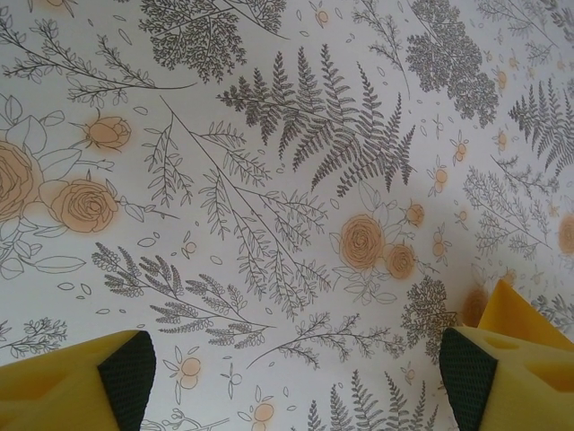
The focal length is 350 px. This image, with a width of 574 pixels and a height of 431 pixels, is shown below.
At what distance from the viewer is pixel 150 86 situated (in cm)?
19.0

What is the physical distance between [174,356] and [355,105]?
0.664ft

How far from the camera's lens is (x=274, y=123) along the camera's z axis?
0.224 metres

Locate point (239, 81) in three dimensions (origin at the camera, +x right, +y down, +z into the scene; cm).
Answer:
(-3.1, -8.2, 21.3)

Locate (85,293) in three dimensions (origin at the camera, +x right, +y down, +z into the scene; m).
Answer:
(-0.103, 0.039, 0.174)

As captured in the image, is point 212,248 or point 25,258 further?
point 212,248

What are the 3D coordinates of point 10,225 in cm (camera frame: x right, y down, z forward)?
(-13.0, 0.5, 16.1)

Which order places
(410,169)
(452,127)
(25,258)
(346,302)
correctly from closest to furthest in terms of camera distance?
(25,258)
(346,302)
(410,169)
(452,127)

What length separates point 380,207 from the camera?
262 mm

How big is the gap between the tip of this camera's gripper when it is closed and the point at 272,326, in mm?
132

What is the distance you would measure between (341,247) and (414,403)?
14.6 cm

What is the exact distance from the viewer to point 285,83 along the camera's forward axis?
22.7 cm

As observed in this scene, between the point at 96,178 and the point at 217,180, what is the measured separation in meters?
0.063

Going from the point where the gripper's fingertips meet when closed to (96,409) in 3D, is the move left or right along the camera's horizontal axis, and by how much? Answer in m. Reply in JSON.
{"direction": "left", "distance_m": 0.040}

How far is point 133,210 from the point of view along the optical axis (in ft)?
0.607

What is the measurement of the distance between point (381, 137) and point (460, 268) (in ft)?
0.448

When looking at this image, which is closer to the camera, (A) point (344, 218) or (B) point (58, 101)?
(B) point (58, 101)

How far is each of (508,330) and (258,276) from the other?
0.218m

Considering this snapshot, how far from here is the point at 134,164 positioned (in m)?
0.186

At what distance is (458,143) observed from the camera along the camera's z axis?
304 millimetres

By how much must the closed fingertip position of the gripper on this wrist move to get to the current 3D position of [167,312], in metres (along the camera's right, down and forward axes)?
(-0.070, 0.019, 0.098)

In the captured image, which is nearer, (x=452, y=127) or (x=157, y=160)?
(x=157, y=160)

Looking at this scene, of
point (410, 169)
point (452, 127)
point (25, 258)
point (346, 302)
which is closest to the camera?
point (25, 258)

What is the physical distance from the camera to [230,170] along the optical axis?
210 millimetres

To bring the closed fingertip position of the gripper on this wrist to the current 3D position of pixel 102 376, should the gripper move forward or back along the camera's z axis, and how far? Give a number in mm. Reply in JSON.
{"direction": "back", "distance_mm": 23}

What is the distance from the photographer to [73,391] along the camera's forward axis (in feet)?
0.206

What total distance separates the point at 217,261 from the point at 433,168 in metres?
0.194
